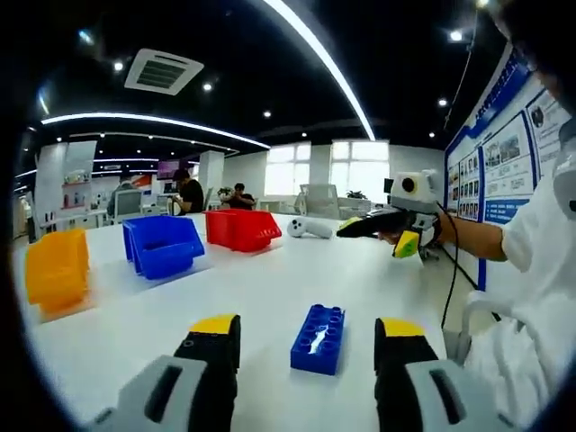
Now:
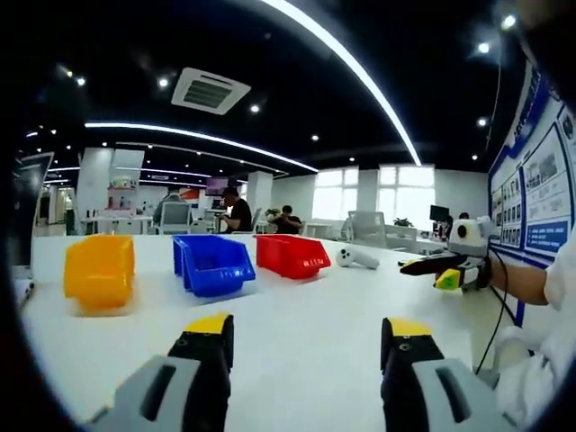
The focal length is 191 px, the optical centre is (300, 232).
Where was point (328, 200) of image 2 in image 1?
[280, 176]
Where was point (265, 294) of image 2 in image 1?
[217, 269]
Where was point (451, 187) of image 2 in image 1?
[406, 162]
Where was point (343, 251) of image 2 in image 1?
[294, 222]
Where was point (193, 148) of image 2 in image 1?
[144, 133]
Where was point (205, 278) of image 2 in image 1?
[154, 258]
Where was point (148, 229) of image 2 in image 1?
[104, 224]
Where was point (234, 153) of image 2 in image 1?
[186, 134]
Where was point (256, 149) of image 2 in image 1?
[208, 129]
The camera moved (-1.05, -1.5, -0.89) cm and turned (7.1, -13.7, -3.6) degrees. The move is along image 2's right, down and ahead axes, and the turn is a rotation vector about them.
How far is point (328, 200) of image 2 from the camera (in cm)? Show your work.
In image 1: (280, 176)
Lens distortion: small
Without the rotation = (280, 176) rotated by (-7.1, 13.7, 3.6) degrees = (329, 201)
Disparity in x = 329 − 328 = 1 px, too small to triangulate
Depth ≈ 573.0 cm
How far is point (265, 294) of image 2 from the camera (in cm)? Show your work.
In image 1: (217, 269)
Lens distortion: too large to triangulate
Depth ≈ 30.4 cm
